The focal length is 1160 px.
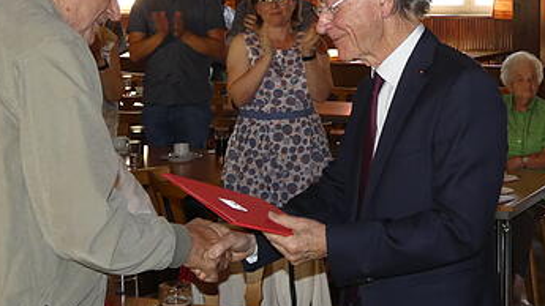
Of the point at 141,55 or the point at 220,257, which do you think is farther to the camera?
the point at 141,55

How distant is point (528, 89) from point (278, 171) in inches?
74.7

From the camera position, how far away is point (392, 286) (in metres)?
2.40

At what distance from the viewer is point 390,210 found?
240 cm

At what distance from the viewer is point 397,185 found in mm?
2401

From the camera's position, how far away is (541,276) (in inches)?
272

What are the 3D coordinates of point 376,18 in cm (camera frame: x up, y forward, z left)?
(29, 246, -22)

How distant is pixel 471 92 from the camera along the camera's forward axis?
2367 millimetres

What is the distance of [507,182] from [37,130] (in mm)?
3687

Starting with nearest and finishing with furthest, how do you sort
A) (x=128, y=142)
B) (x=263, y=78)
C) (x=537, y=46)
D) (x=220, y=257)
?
(x=220, y=257), (x=263, y=78), (x=128, y=142), (x=537, y=46)

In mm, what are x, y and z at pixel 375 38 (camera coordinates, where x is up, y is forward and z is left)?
(244, 2473, -219)

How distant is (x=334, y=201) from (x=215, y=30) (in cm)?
466

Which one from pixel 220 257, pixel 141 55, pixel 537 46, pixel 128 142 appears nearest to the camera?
pixel 220 257

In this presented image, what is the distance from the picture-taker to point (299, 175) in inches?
190

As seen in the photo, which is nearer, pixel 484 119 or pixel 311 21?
pixel 484 119

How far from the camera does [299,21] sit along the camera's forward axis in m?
5.15

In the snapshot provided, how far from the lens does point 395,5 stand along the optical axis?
2466mm

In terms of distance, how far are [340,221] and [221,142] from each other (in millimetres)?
3625

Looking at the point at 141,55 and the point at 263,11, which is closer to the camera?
the point at 263,11

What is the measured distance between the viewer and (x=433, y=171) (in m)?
2.37

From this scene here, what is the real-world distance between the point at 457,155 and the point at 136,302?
1.23 metres

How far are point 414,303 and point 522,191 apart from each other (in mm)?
2960

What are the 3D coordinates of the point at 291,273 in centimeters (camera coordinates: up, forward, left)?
(-45, 442, -7)
